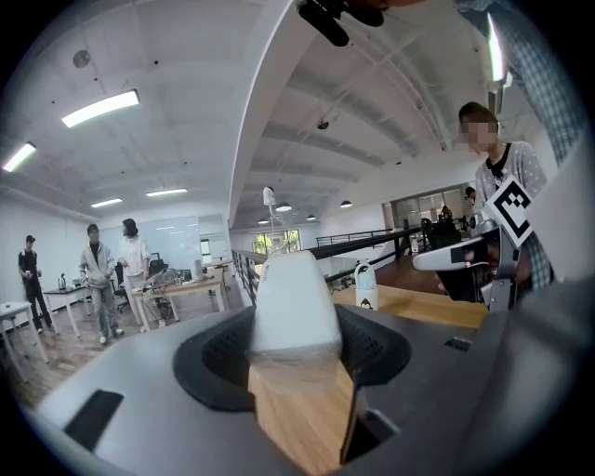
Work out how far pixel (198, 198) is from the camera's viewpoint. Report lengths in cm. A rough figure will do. 435 centimetres
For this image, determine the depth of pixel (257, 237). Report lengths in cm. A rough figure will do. 664 centimetres
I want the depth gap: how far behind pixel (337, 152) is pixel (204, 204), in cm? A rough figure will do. 59 centimetres
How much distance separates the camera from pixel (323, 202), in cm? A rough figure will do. 718 centimetres
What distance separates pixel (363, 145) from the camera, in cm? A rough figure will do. 376 centimetres
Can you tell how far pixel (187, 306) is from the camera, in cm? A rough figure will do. 240 centimetres
